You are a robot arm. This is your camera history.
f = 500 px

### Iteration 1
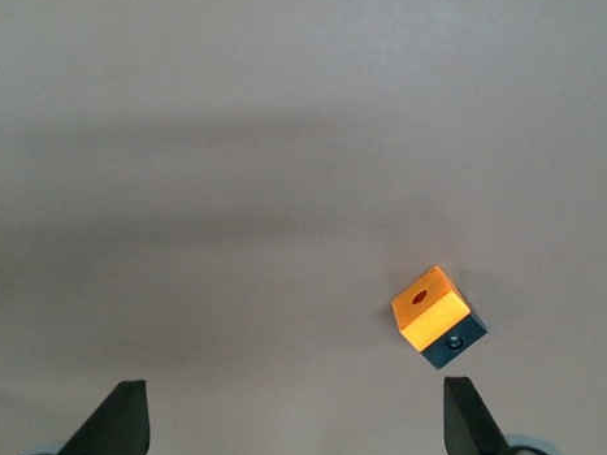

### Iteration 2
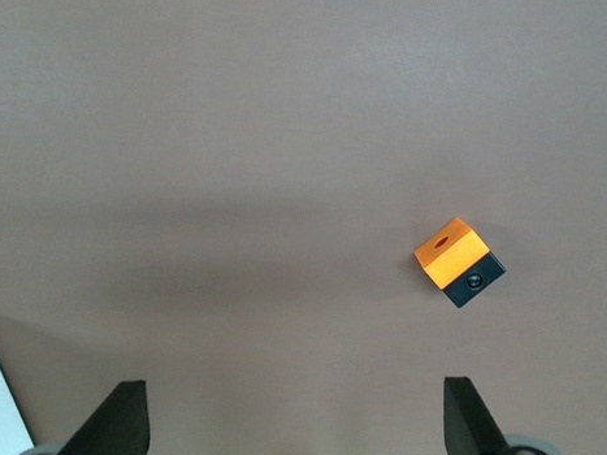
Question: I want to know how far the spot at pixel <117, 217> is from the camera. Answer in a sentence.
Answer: Looking through the camera, the spot at pixel <117, 217> is about 25.9 inches away.

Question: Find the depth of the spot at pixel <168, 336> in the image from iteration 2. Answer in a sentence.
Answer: The z-distance from the camera to the spot at pixel <168, 336> in the image from iteration 2 is 27.2 inches.

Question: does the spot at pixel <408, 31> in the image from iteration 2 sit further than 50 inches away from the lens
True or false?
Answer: false

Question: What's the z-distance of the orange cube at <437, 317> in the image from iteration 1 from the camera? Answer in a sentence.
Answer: The camera is separated from the orange cube at <437, 317> in the image from iteration 1 by 21.0 inches.

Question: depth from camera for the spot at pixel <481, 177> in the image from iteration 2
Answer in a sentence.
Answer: The distance between the lens and the spot at pixel <481, 177> in the image from iteration 2 is 24.3 inches.

